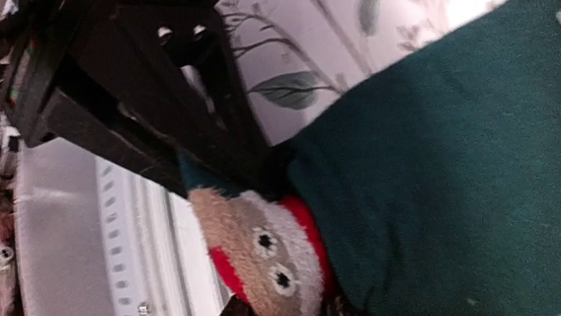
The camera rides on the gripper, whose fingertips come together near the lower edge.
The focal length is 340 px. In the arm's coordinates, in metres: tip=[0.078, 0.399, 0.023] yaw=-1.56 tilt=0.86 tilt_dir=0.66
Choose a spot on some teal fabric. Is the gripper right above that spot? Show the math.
Teal fabric: at (446, 178)
Where the gripper would land: (289, 306)
Error right in the picture ≈ 0.045 m
Error up in the picture ≈ 0.037 m
Picture right, in the arm's axes = (cos(yaw), sin(yaw)) = (cos(-1.56), sin(-1.56)) = (0.011, -1.000)
Picture up, in the arm's axes = (-sin(yaw), cos(yaw)) = (1.000, 0.011)
Move = error right × picture right + error up × picture up = 0.045 × (0.011, -1.000) + 0.037 × (1.000, 0.011) = (0.037, -0.045) m
Goal = tip + move = (0.078, 0.399) + (0.037, -0.045) = (0.115, 0.354) m
Length of the move = √(0.037² + (-0.045)²) = 0.058 m
Lined up (within 0.02 m)? 0.058 ≥ 0.02, so no
